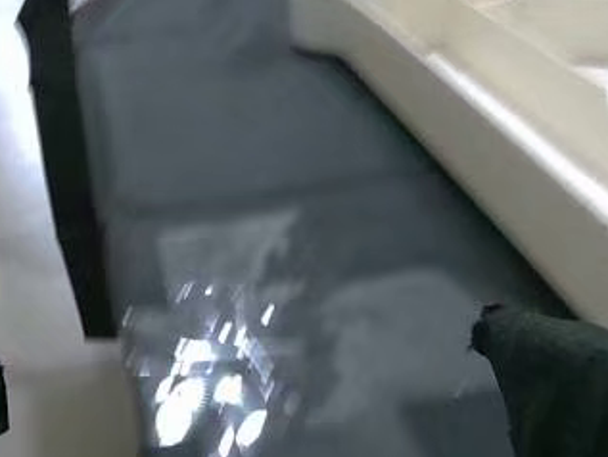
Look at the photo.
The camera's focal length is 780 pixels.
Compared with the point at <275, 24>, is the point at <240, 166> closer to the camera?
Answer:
yes
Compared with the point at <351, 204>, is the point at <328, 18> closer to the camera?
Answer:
no
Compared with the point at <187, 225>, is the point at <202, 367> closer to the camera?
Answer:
yes
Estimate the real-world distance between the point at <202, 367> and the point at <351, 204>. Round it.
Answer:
Roughly 10 cm.
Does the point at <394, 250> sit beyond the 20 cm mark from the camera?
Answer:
yes
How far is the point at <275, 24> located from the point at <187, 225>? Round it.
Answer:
Just about 22 cm.
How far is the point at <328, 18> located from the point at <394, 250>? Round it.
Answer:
~19 cm
